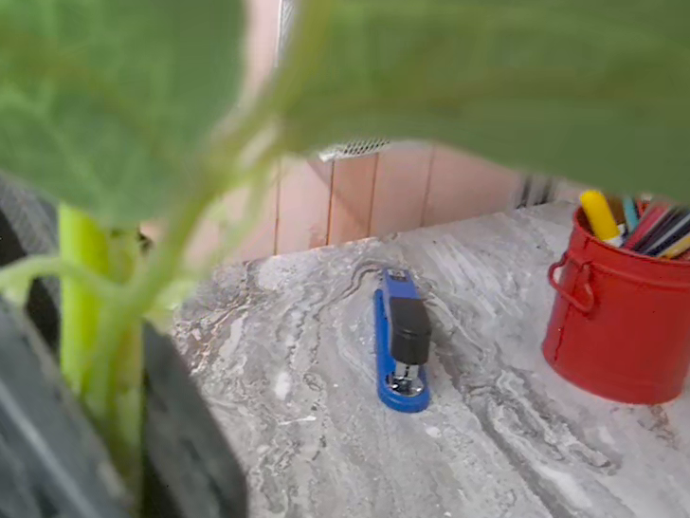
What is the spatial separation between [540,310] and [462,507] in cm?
25.2

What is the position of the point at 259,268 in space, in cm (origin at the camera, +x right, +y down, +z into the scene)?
(-9.4, 1.0, 69.6)

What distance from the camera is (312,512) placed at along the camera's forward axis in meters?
0.45

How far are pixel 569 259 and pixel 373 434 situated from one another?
0.20 meters

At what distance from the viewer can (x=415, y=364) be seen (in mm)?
547

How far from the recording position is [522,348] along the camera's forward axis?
630 mm

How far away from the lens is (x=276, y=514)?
0.44m

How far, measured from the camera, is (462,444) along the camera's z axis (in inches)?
20.61

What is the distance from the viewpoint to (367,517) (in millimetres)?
455

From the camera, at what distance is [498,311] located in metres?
0.68

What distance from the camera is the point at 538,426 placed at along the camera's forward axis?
55.0 centimetres

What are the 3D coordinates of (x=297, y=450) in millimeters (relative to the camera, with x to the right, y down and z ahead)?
(-39, 132, 492)

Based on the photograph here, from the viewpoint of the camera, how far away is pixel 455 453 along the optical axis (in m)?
0.51

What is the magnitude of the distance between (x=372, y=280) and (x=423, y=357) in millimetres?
164

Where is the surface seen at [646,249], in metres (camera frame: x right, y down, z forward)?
(0.192, -0.008, 0.541)

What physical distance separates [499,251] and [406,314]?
24.0 centimetres
